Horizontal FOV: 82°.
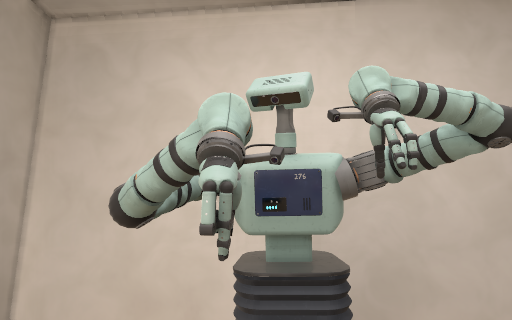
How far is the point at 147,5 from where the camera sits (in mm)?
2449

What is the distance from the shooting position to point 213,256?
6.874 ft

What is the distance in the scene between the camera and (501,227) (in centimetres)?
200.9

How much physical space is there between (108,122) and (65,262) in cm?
108.8

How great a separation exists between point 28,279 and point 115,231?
70.9 cm

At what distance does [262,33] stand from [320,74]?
593 mm

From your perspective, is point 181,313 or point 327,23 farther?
point 327,23

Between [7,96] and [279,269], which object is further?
[7,96]

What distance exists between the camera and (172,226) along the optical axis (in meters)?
2.157

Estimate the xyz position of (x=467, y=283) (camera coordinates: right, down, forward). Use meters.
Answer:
(1.400, 0.818, 1.954)

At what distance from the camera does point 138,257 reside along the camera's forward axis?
212.8 centimetres

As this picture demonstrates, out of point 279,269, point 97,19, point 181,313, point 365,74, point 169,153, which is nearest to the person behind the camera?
point 169,153

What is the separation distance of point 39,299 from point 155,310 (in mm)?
858

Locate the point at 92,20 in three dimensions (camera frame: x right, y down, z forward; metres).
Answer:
(-1.417, -1.209, 2.557)

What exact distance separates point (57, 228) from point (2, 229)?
0.324 m

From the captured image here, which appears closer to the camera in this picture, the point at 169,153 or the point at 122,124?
the point at 169,153

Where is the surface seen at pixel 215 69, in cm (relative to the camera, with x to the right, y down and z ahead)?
(-32.8, -73.2, 238.7)

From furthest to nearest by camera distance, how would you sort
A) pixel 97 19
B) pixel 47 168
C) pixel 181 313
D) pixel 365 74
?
pixel 97 19 > pixel 47 168 > pixel 181 313 > pixel 365 74

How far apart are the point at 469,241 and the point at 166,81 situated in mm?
2511

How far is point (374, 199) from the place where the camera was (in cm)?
210.1

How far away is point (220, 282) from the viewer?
2057 mm

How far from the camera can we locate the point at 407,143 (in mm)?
412

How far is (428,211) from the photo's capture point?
2.061 m
